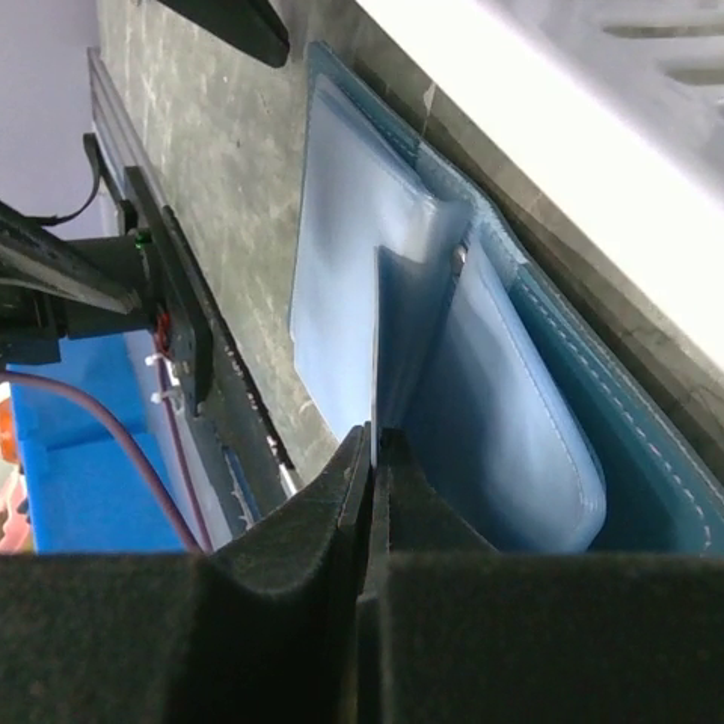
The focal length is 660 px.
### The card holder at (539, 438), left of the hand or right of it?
right

